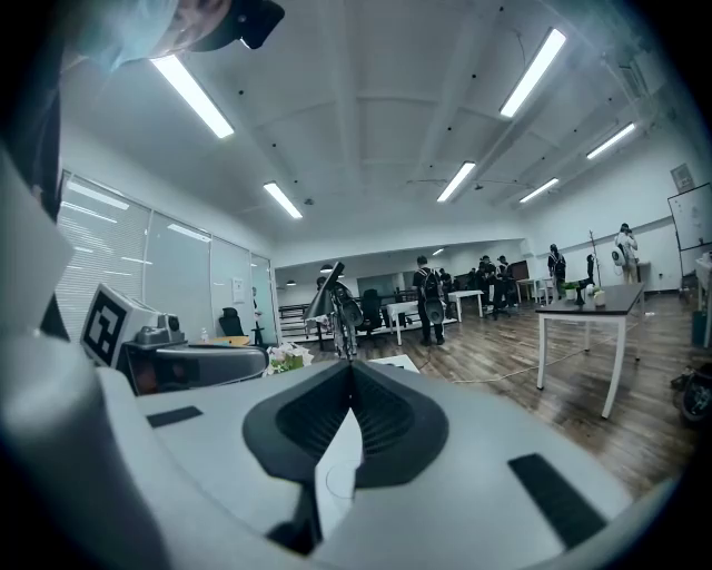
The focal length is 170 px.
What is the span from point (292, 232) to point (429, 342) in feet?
14.16

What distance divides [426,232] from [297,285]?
405.5 centimetres

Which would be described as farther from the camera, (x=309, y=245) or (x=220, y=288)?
(x=309, y=245)

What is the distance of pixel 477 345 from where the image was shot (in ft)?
7.39

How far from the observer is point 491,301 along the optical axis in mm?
3540

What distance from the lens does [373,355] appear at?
259.9cm

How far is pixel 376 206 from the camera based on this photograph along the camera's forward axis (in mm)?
4372

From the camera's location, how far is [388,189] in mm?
3846

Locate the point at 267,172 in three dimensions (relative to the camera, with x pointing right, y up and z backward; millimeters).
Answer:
(-1715, 2107, -2657)

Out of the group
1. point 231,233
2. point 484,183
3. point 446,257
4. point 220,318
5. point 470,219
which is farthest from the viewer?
point 446,257

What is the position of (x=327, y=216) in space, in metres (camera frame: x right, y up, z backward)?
(-0.800, 1.783, -4.379)

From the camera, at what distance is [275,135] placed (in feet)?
6.51

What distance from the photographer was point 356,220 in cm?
437.7

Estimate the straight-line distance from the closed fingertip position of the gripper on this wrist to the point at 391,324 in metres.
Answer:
3.83

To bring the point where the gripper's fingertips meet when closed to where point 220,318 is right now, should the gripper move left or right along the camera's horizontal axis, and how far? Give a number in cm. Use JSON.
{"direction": "left", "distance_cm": 209.5}

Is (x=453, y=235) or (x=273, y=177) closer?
(x=273, y=177)

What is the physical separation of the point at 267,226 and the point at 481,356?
5309mm

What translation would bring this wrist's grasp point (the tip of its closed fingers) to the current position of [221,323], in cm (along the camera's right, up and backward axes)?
(-205.9, -58.9, -201.2)

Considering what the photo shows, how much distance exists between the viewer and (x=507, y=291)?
10.701 feet

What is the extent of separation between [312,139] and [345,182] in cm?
132.9

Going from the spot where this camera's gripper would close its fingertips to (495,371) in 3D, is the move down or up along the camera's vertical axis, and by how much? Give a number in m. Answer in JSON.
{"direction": "down", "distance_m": 0.968}

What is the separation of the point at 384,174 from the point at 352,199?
1.09 m

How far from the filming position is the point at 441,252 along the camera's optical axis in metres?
5.49

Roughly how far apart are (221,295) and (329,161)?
3.12m

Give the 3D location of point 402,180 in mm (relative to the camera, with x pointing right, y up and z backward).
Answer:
(1083, 2405, -3577)

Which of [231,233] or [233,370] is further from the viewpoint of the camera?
[231,233]

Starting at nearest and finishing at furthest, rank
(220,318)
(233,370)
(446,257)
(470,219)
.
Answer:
(233,370) → (220,318) → (470,219) → (446,257)
